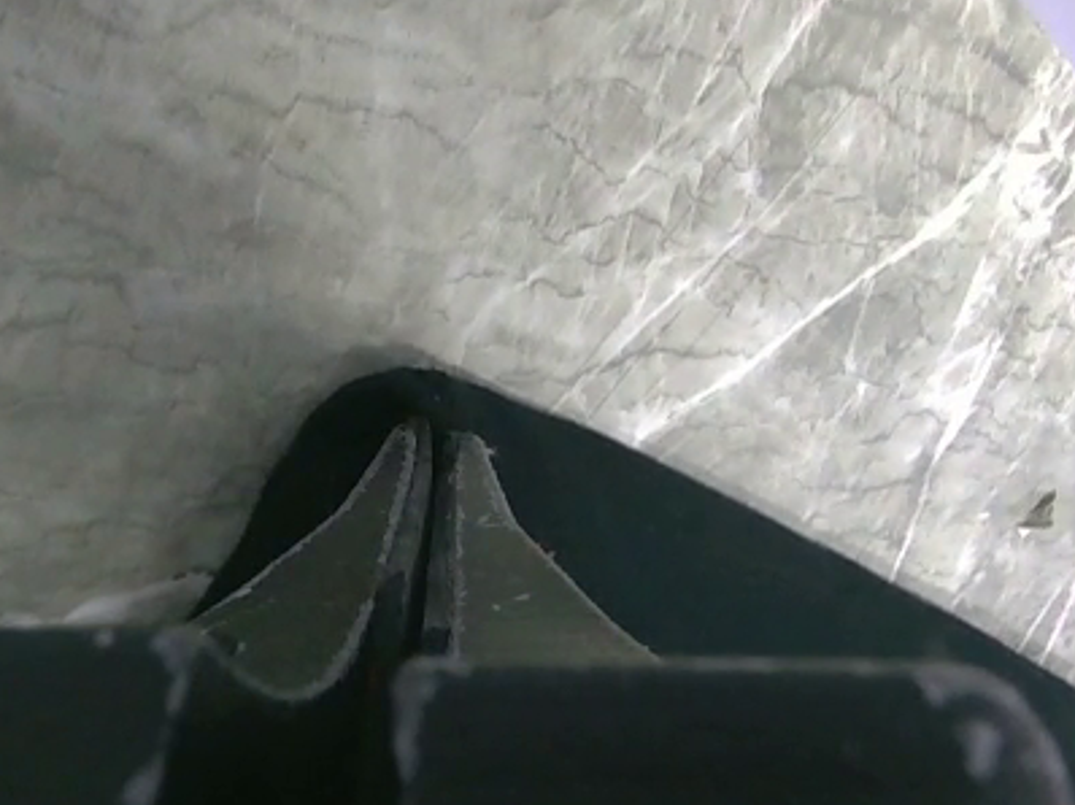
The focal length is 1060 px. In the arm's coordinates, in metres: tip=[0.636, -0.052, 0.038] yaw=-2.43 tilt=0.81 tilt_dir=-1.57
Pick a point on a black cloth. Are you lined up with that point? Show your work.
Black cloth: pixel (679, 536)
Going straight down, the gripper lands at: (389, 418)
Offset right in the picture ≈ 0.067 m
Offset up in the picture ≈ -0.042 m
Picture right, in the arm's axes = (cos(yaw), sin(yaw)) = (cos(-2.43), sin(-2.43)) = (-0.757, -0.653)
Picture up, in the arm's axes = (-sin(yaw), cos(yaw)) = (0.653, -0.757)
Move = offset right × picture right + offset up × picture up = 0.067 × (-0.757, -0.653) + (-0.042) × (0.653, -0.757) = (-0.078, -0.012) m
New position = tip + move = (0.636, -0.052) + (-0.078, -0.012) = (0.558, -0.064) m
Length of the move = √((-0.078)² + (-0.012)²) = 0.079 m
Lined up (within 0.02 m)? 0.079 ≥ 0.02, so no
